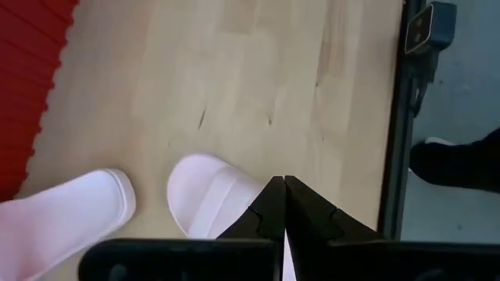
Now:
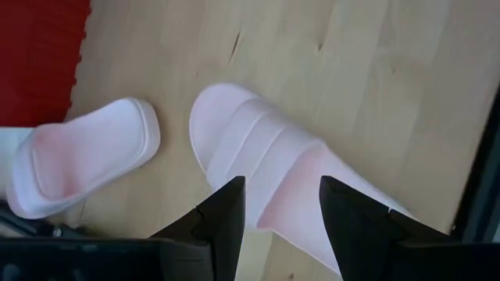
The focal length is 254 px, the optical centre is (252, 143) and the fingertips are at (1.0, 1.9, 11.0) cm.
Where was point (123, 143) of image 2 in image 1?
[98, 212]
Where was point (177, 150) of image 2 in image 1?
[153, 214]
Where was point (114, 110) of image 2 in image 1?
[87, 180]
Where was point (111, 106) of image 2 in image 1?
[84, 177]
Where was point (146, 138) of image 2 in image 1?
[124, 205]
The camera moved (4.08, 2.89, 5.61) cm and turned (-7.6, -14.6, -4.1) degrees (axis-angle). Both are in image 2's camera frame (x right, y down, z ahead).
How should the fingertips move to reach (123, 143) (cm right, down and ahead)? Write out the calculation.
Same point in image 1: (98, 212)
Lens distortion: small
Corrected for the turn = (98, 212) rotated by (7.6, 14.6, 4.1) degrees = (176, 164)
Parallax in x = 176 - 123 = 53 px
Pixels from centre = 176 - 252 = -76 px
Depth = (focal length * move right - pixels from centre * move ahead) / parallax = (254 * 4.08 - (-76) * 5.61) / 53 = (1036.32 - (-426.36)) / 53 = 1462.68 / 53 = 27.6 cm
Right of the camera = (x - centre x) * depth / focal length = (123 - 252) * 27.6 / 254 = -14.0 cm
Down from the camera = (y - centre y) * depth / focal length = (143 - 143) * 27.6 / 254 = 0.0 cm
Offset = (right, down, depth) - fingertips = (-14.0, 0.0, 27.6) - (1.0, 1.9, 11.0) = (-15.0, -1.9, 16.6) cm
Is that point where the fingertips would close? no
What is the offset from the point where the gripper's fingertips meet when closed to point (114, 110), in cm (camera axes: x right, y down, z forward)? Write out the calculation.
Same point in image 1: (87, 180)
Lens distortion: small
Corrected for the turn = (87, 180) rotated by (7.6, 14.6, 4.1) degrees = (168, 135)
Parallax in x = 168 - 114 = 54 px
Pixels from centre = 168 - 252 = -84 px
Depth = (focal length * move right - pixels from centre * move ahead) / parallax = (254 * 4.08 - (-84) * 5.61) / 54 = (1036.32 - (-471.24)) / 54 = 1507.56 / 54 = 27.9 cm
Right of the camera = (x - centre x) * depth / focal length = (114 - 252) * 27.9 / 254 = -15.2 cm
Down from the camera = (y - centre y) * depth / focal length = (110 - 143) * 27.9 / 254 = -3.6 cm
Offset = (right, down, depth) - fingertips = (-15.2, -3.6, 27.9) - (1.0, 1.9, 11.0) = (-16.2, -5.5, 16.9) cm
Is that point where the fingertips would close? no
